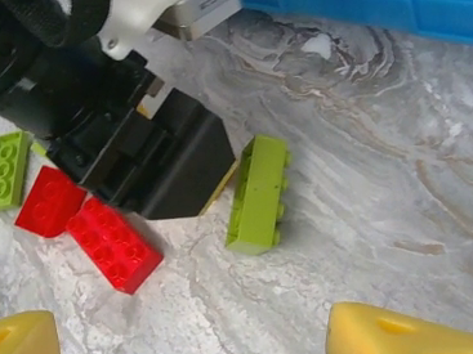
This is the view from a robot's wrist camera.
1. Does the lime green brick at pixel (1, 193) come before or after the image centre in a left-to-right scan? Format: JSON
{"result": "before"}
2. To slide the lime green brick at pixel (1, 193) until it touches the red lego at pixel (116, 249), which way, left or right, must the lime green brick at pixel (1, 193) be pushed as seen in the image? Format: JSON
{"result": "right"}
